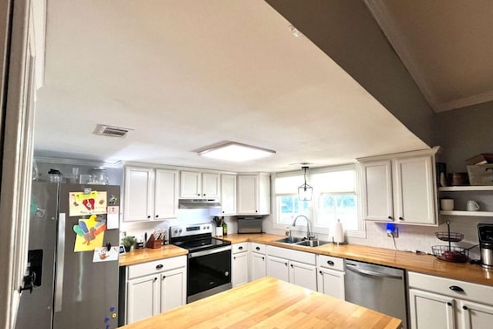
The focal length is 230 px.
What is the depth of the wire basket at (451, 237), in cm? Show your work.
Edge pixels: (435, 236), (463, 237)
Actual span ≈ 30.2 cm
Apparent span = sqrt((463 - 435)^2 + (237 - 236)^2) = 28 px
Distance = focal length * actual span / apparent span = 230 * 30.2 / 28 = 248.1 cm
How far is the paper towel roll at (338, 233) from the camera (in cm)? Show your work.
Edge pixels: (338, 219), (339, 244)
Actual span ≈ 37.5 cm
Apparent span = sqrt((339 - 338)^2 + (244 - 219)^2) = 25 px
Distance = focal length * actual span / apparent span = 230 * 37.5 / 25 = 345.0 cm
